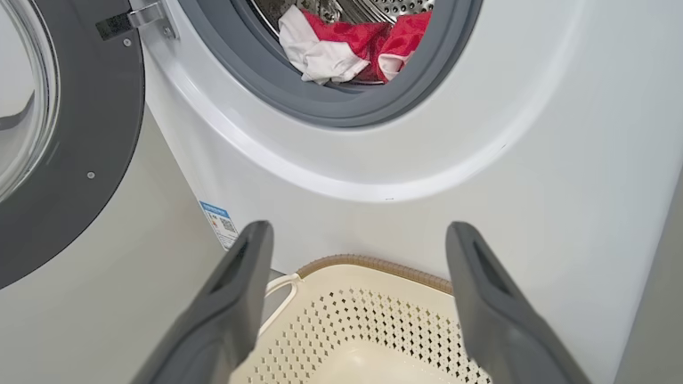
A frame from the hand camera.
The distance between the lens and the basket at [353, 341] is 59 cm.
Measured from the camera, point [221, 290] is 8 cm away.
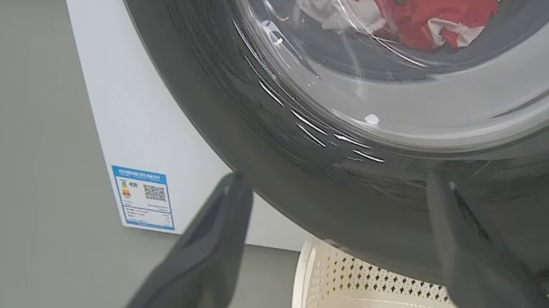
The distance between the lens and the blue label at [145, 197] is 62 cm.
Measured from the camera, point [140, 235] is 68 cm away.
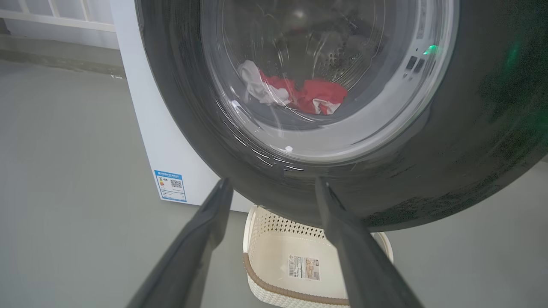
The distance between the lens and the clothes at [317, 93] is 44 cm.
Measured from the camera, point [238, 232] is 58 cm away.
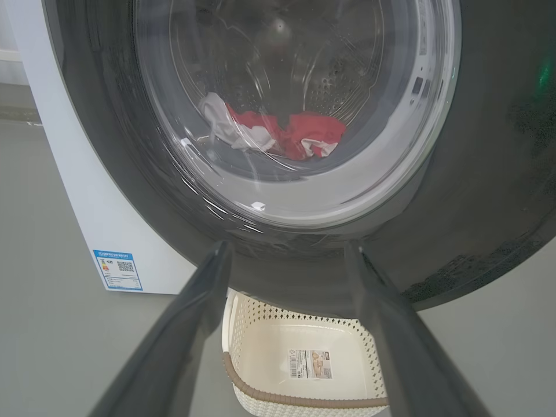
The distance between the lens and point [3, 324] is 52 cm.
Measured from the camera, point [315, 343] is 56 cm away.
